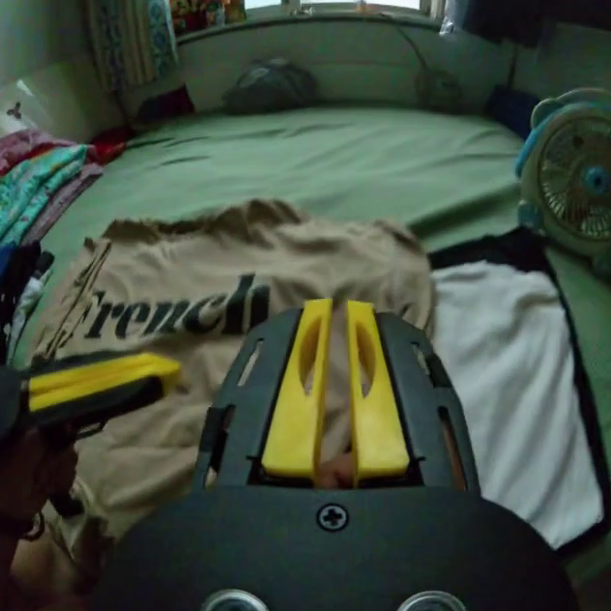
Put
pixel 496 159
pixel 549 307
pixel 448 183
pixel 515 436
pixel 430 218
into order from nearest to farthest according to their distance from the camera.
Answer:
pixel 515 436 → pixel 549 307 → pixel 430 218 → pixel 448 183 → pixel 496 159

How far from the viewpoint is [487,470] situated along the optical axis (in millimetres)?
161

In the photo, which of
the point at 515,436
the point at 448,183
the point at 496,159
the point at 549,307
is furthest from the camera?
the point at 496,159

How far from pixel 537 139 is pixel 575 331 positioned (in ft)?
1.05

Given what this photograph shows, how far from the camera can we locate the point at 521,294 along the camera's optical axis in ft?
0.80

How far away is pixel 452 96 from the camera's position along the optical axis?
2.920 ft

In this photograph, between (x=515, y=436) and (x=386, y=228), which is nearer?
(x=515, y=436)

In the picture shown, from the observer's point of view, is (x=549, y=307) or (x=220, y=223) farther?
(x=220, y=223)

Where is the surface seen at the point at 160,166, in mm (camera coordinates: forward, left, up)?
(731, 460, 427)

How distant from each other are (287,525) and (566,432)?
28.6cm

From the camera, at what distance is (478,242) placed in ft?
1.05

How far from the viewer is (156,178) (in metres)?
0.67

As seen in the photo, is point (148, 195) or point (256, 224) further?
point (148, 195)

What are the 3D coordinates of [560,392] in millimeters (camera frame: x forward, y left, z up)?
(181, -248, -86)

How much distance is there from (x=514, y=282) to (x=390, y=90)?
4.165ft

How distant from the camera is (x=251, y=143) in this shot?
75.3 cm

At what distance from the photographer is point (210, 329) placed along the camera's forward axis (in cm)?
31.0

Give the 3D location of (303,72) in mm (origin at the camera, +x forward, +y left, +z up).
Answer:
(986, 49, 1059)

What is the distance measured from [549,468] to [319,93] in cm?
152.1

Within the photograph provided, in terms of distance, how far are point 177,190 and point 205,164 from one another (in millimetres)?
147

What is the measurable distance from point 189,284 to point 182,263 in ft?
0.18

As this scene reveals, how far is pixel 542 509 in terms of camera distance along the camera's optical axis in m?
0.13

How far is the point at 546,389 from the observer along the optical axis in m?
0.19
